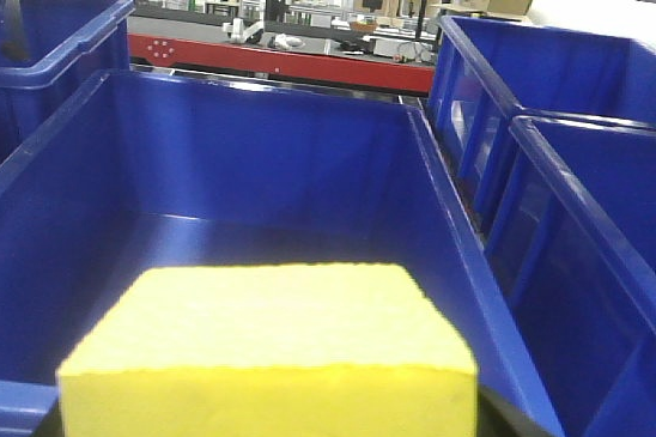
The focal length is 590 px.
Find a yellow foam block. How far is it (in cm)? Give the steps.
Pixel: (268, 419)
Edge pixels: (64, 419), (474, 419)
Apparent span = 474 − 64 = 410 px
Real span ≈ 5.5 cm
Distance = focal length × real span / apparent span = 590 × 5.5 / 410 = 7.9 cm
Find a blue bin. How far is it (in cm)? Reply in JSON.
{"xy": [603, 65], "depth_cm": 108.3}
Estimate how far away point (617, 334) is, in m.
0.44
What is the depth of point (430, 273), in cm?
47.7
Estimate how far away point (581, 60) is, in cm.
108.1
